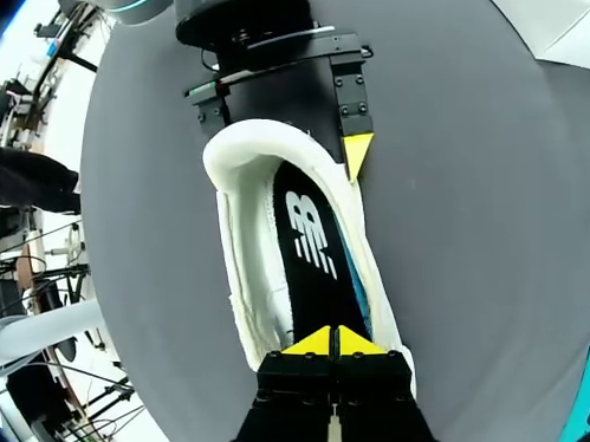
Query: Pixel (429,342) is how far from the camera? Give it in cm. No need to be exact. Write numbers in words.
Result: eighteen centimetres
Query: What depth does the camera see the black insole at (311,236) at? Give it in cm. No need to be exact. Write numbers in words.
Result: fifteen centimetres
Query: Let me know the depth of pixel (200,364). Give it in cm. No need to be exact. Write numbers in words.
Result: twenty-three centimetres
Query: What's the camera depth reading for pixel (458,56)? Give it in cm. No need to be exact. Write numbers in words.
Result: seventeen centimetres
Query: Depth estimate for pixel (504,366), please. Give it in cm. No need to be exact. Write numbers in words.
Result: fifteen centimetres
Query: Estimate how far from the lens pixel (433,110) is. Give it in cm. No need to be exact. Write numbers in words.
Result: eighteen centimetres
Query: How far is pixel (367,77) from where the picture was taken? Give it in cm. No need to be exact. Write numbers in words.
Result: twenty centimetres
